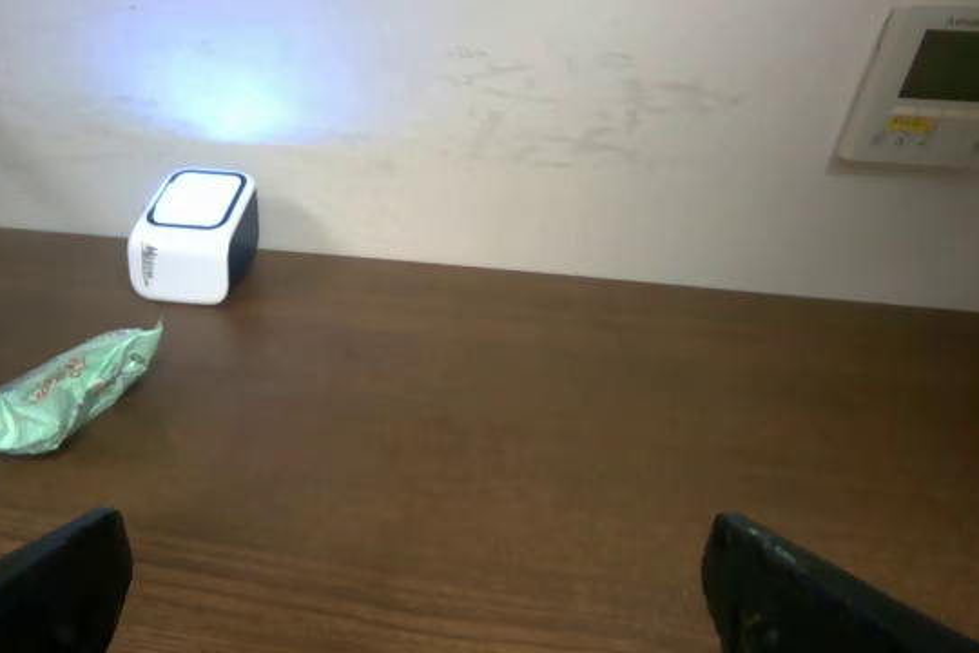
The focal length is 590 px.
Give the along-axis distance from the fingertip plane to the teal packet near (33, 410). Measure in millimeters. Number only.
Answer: 204
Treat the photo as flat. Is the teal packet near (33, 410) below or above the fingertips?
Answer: above
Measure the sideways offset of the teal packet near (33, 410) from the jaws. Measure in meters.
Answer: left: 0.215
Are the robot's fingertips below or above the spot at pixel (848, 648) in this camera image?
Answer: above
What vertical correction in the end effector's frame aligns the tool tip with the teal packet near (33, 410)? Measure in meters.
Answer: down: 0.109
